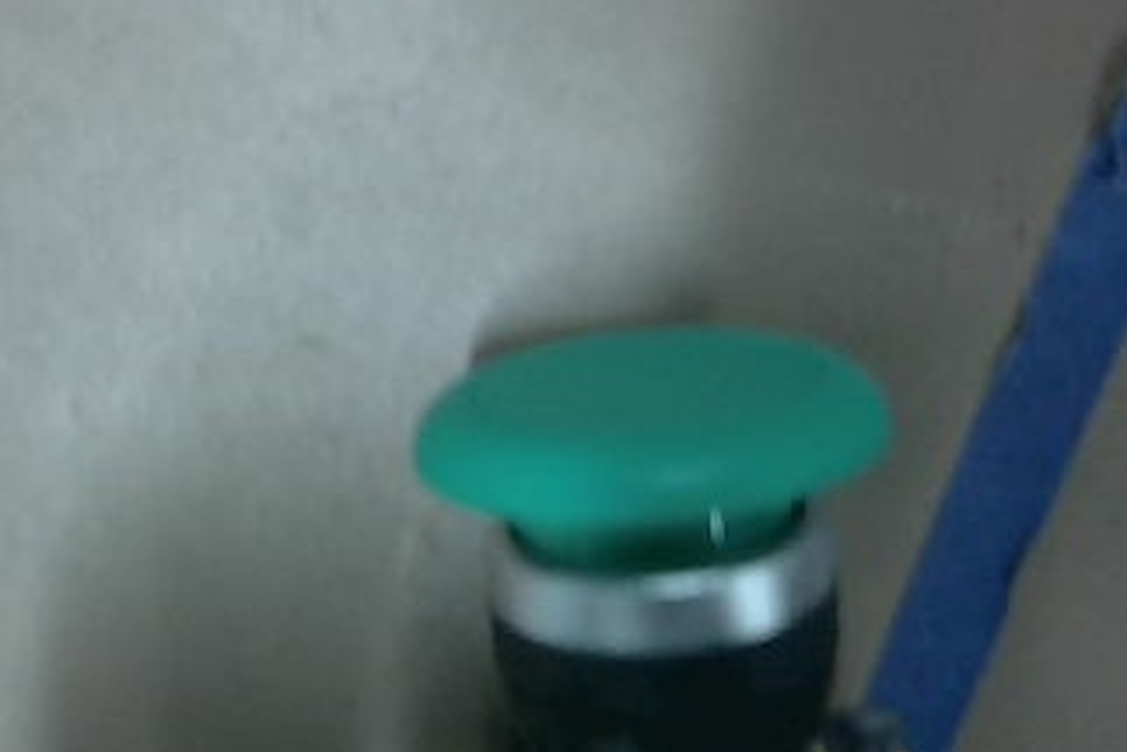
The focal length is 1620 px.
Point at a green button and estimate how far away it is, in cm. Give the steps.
Location: (659, 445)
Edges: (418, 449), (883, 449)
Size in the image = 883 - 418 = 465 px
Physical size ~ 3.7 cm
Distance = focal length * physical size / size in the image = 1620 * 3.7 / 465 = 12.9 cm
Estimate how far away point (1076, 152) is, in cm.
14.7
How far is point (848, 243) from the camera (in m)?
0.150
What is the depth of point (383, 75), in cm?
14.8
